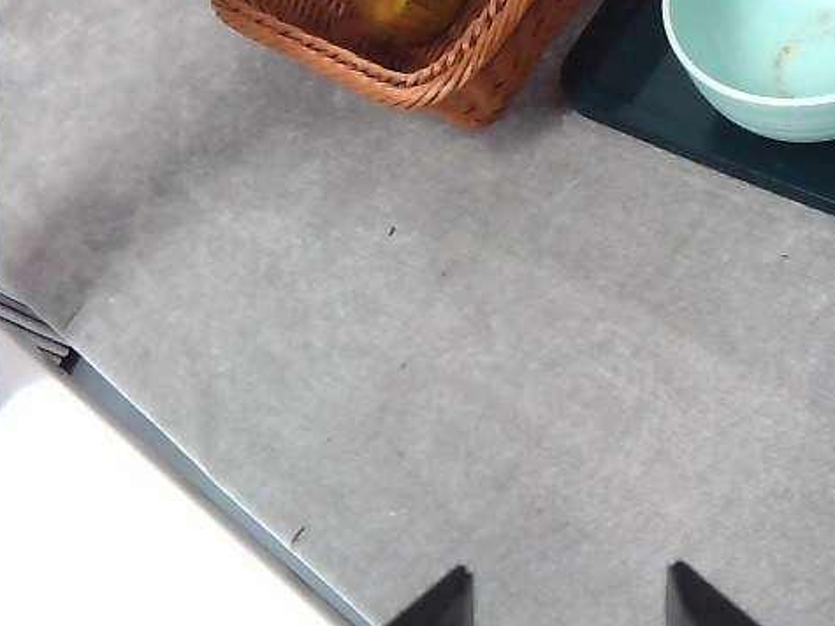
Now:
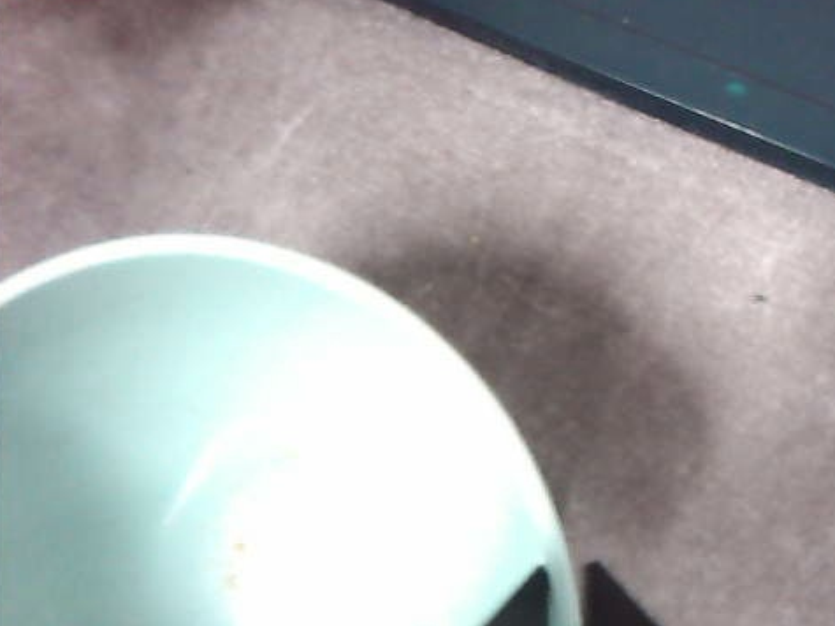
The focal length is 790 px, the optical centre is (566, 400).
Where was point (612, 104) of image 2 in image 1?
[724, 174]
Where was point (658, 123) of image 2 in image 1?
[744, 183]
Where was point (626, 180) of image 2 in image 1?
[727, 206]
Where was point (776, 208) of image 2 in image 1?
[795, 218]
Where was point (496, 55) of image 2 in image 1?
[672, 153]
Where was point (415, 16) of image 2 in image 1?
[636, 137]
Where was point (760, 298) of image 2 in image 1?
[784, 256]
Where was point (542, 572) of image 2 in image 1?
on the gripper
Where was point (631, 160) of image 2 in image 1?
[730, 198]
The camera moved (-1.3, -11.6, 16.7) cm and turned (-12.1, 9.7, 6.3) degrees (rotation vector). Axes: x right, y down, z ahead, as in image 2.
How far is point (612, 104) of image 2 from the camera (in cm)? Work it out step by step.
Same point in image 1: (724, 174)
Lens distortion: small
Corrected for the turn = (724, 174) rotated by (12.1, -9.7, -6.3) degrees = (559, -25)
Shift in y = -25 − 104 = -129 px
Pixels from centre = -25 − 400 = -425 px
Depth = (focal length × move down − pixels from centre × move ahead) / shift = (790 × (-11.6) − (-425) × 16.7) / (-129) = (-9164 − (-7097.5)) / (-129) = -2066.5 / (-129) = 16.0 cm
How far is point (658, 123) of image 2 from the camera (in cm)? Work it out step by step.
Same point in image 1: (744, 183)
Lens distortion: small
Corrected for the turn = (744, 183) rotated by (12.1, -9.7, -6.3) degrees = (581, -16)
Shift in y = -16 − 123 = -139 px
Pixels from centre = -16 − 400 = -416 px
Depth = (focal length × move down − pixels from centre × move ahead) / shift = (790 × (-11.6) − (-416) × 16.7) / (-139) = (-9164 − (-6947.2)) / (-139) = -2216.8 / (-139) = 15.9 cm
